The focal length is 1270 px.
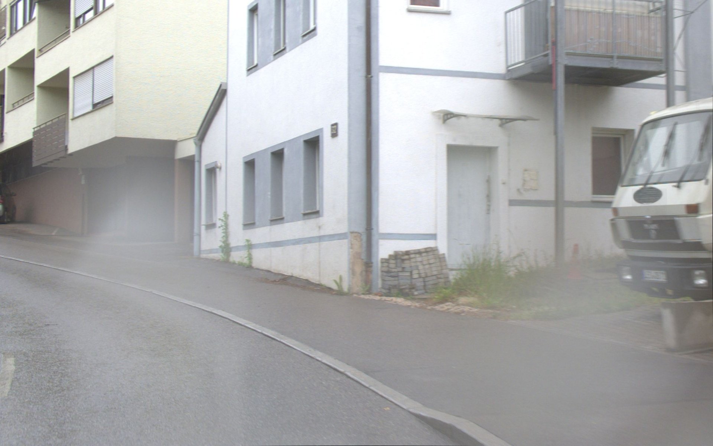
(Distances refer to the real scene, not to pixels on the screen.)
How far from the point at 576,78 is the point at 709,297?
7725 millimetres

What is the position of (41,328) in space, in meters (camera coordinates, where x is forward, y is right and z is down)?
(15.68, -3.85, 1.35)

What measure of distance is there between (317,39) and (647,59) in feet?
18.6

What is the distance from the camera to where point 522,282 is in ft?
65.6

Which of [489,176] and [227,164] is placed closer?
[489,176]

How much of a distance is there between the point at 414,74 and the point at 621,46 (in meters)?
3.12

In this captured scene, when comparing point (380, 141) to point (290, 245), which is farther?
point (290, 245)

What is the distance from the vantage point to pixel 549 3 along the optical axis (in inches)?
821

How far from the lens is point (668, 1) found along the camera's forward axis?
2128cm

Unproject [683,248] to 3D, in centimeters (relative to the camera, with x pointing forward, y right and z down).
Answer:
(1265, 328, 29)

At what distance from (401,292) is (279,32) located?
21.6ft

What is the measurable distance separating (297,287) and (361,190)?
3022 millimetres

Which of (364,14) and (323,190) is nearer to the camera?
(364,14)

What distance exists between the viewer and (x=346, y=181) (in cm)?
1964

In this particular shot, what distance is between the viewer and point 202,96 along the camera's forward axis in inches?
1389

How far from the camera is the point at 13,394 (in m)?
10.5

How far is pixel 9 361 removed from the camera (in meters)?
12.5

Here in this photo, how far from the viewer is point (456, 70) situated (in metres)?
19.8

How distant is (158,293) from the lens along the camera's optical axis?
20.7m

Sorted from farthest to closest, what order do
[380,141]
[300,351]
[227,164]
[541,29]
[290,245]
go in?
1. [227,164]
2. [290,245]
3. [541,29]
4. [380,141]
5. [300,351]

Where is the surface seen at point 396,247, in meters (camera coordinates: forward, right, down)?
(19.31, 0.65, 0.44)

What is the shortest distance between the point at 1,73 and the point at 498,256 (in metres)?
33.4

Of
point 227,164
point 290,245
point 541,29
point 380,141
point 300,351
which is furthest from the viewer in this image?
point 227,164
